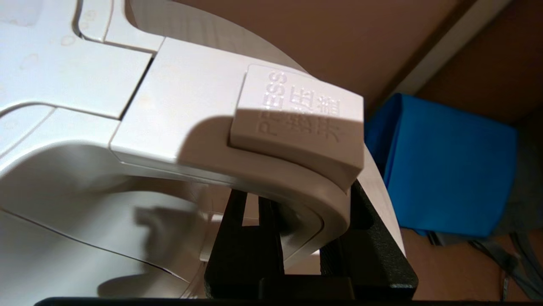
### Distance of point (331, 64) from the lens? Answer in a sentence.
I'd estimate 523 mm.

### Distance of point (413, 13) from the lens? Answer in a sentence.
I'd estimate 427 mm.

### Distance of point (379, 49) from the lens? Answer in a sentence.
I'd estimate 496 mm.

